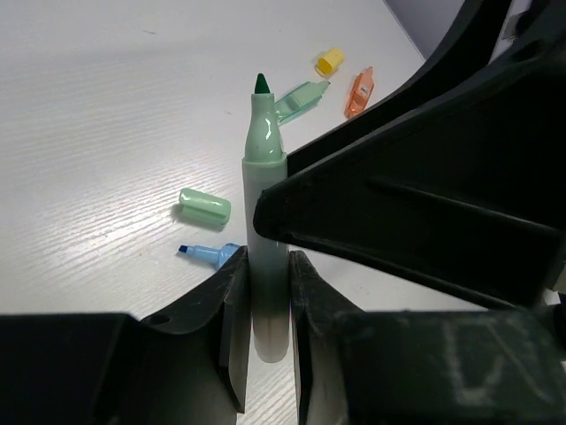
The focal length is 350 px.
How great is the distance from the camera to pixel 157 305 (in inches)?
9.81

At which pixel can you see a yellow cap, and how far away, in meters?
(329, 60), 0.433 meters

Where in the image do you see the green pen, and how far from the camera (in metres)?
[263, 146], 0.106 metres

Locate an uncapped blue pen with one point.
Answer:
(210, 255)

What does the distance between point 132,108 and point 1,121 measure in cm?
9.1

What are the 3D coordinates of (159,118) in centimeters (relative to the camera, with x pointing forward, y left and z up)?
(30.6, 11.2, 8.8)

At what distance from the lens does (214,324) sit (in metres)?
0.072

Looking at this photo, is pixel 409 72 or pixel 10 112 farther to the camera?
pixel 409 72

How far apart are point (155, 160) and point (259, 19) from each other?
0.815 ft

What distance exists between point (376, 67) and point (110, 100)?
15.04 inches

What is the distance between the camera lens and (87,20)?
305 millimetres

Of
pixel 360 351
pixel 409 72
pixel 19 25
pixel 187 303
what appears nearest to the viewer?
pixel 360 351

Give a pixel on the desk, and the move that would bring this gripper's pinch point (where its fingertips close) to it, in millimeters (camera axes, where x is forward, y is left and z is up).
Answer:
(107, 115), offset (133, 141, 100)

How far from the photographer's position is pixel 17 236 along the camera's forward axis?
0.731 feet

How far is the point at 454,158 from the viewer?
92 mm

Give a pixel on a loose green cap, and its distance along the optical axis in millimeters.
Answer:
(204, 207), 281 millimeters

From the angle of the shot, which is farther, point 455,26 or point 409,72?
point 409,72

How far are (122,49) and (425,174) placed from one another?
0.320 metres

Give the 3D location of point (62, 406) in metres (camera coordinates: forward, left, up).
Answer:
(0.029, 0.019, -0.016)

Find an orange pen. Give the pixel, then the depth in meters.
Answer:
(357, 92), 0.445 meters

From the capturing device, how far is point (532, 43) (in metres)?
0.085

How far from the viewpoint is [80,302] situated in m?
0.227

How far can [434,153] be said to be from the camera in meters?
0.093
